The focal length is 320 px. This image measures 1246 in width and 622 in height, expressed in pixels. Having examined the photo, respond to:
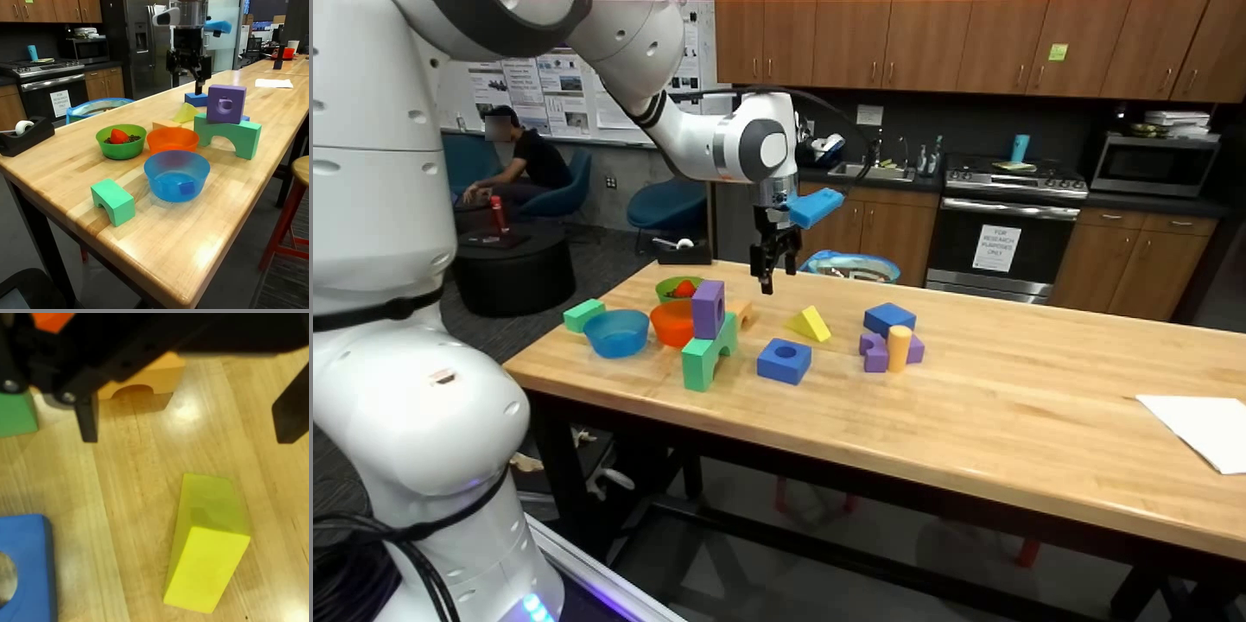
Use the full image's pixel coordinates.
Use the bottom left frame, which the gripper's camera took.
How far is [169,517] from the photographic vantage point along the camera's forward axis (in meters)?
0.219

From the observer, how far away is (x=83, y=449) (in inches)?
8.67

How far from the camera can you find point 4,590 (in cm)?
19.0

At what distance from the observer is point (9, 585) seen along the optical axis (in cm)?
19.1
